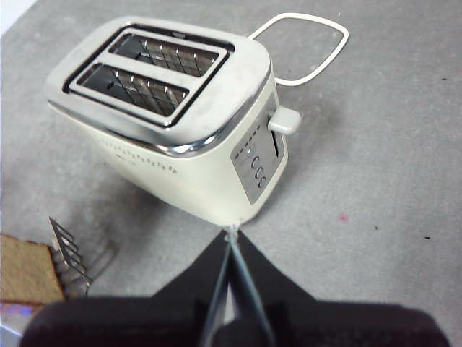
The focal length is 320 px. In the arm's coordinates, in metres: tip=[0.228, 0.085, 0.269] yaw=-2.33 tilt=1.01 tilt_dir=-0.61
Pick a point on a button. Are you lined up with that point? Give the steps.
Button: at (284, 120)
Where the gripper would land, going straight down: (290, 340)
Offset right in the image ≈ 0.021 m
Offset up in the image ≈ 0.172 m
Image right, in the arm's axes = (cos(yaw), sin(yaw)) = (cos(-2.33), sin(-2.33)) = (-0.688, -0.725)
Image up, in the arm's axes = (-sin(yaw), cos(yaw)) = (0.725, -0.688)
Move = offset right × image right + offset up × image up = 0.021 × (-0.688, -0.725) + 0.172 × (0.725, -0.688) = (0.110, -0.134) m
Goal = tip + move = (0.228, 0.085) + (0.110, -0.134) = (0.338, -0.049) m
Distance to move = √(0.110² + (-0.134)²) = 0.173 m
Lined up (within 0.02 m)? 0.173 ≥ 0.02, so no
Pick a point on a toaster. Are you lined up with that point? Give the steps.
Toaster: at (180, 123)
Where the gripper would land, going straight down: (290, 340)
Offset right in the image ≈ -0.067 m
Offset up in the image ≈ 0.146 m
Image right, in the arm's axes = (cos(yaw), sin(yaw)) = (cos(-2.33), sin(-2.33)) = (-0.688, -0.725)
Image up, in the arm's axes = (-sin(yaw), cos(yaw)) = (0.725, -0.688)
Move = offset right × image right + offset up × image up = -0.067 × (-0.688, -0.725) + 0.146 × (0.725, -0.688) = (0.152, -0.052) m
Goal = tip + move = (0.228, 0.085) + (0.152, -0.052) = (0.380, 0.033) m
Distance to move = √(0.152² + (-0.052)²) = 0.161 m
Lined up (within 0.02 m)? 0.161 ≥ 0.02, so no
